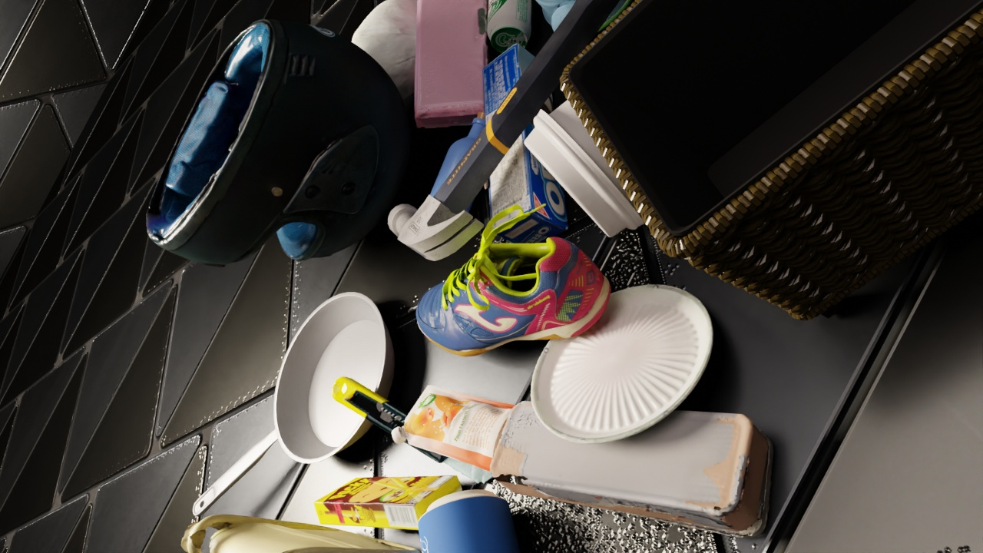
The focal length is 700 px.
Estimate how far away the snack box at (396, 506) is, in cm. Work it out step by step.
Opposite edges: (328, 493), (458, 490)
Real span ~ 12.5 cm
Span in pixels = sqrt((458 - 328)**2 + (493 - 490)**2) = 130 px
Depth = focal length * real span / span in pixels = 700 * 12.5 / 130 = 67.3 cm
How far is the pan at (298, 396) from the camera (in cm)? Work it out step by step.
Opposite edges: (332, 297), (199, 517)
Real span ~ 30.5 cm
Span in pixels = sqrt((332 - 199)**2 + (517 - 297)**2) = 257 px
Depth = focal length * real span / span in pixels = 700 * 30.5 / 257 = 83.1 cm
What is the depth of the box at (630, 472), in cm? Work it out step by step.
Opposite edges: (501, 431), (771, 483)
Real span ~ 20.9 cm
Span in pixels = sqrt((771 - 501)**2 + (483 - 431)**2) = 275 px
Depth = focal length * real span / span in pixels = 700 * 20.9 / 275 = 53.2 cm
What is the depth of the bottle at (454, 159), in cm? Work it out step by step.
Opposite edges: (484, 119), (430, 192)
Real span ~ 10.3 cm
Span in pixels = sqrt((484 - 430)**2 + (192 - 119)**2) = 91 px
Depth = focal length * real span / span in pixels = 700 * 10.3 / 91 = 79.2 cm
